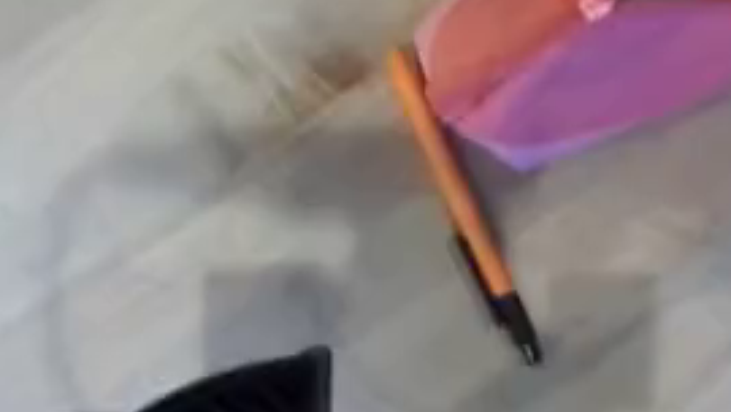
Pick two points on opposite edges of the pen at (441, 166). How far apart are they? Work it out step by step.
Real size ~ 14.3 cm
Endpoints: (392, 54), (529, 364)
Size in the image = sqrt((529 - 392)**2 + (364 - 54)**2) = 339 px
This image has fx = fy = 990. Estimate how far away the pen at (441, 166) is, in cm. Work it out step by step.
Distance = focal length * real size / size in the image = 990 * 14.3 / 339 = 41.8 cm
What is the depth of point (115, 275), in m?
0.420
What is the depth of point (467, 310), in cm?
42.6
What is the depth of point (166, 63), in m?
0.415
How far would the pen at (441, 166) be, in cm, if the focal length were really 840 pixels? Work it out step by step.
Distance = focal length * real size / size in the image = 840 * 14.3 / 339 = 35.4 cm
